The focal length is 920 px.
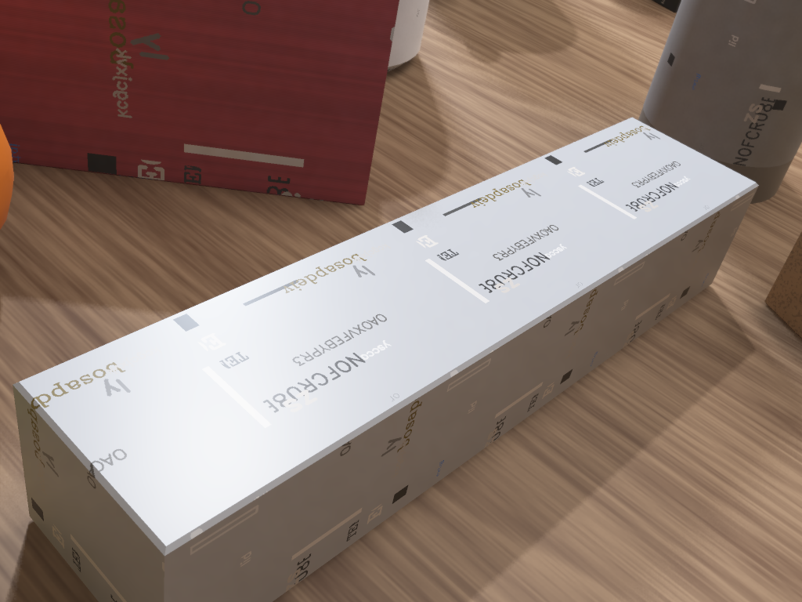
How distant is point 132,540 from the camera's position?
0.14 m

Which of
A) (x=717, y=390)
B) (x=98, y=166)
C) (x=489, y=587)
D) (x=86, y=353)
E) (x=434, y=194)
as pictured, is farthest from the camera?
(x=434, y=194)

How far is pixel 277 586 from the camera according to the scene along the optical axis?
0.17 metres

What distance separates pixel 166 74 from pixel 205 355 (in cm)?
11.4

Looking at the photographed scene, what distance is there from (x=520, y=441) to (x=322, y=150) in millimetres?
106

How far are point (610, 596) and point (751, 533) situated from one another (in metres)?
0.04

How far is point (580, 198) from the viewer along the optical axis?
0.23 m

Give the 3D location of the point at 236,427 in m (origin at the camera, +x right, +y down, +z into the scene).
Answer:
(-0.027, 0.021, 0.153)

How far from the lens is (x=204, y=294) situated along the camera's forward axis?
0.23 metres

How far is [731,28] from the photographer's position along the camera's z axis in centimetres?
28.8

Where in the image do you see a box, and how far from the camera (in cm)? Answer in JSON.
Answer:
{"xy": [362, 371], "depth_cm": 16.9}

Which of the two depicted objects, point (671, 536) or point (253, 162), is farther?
point (253, 162)

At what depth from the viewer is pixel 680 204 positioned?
0.781ft

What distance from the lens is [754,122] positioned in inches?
11.84

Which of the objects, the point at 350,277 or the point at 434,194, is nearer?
the point at 350,277

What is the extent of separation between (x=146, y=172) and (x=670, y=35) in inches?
7.17

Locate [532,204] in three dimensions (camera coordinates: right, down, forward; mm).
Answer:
(32, -24, 225)

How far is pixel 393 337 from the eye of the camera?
17.8 cm
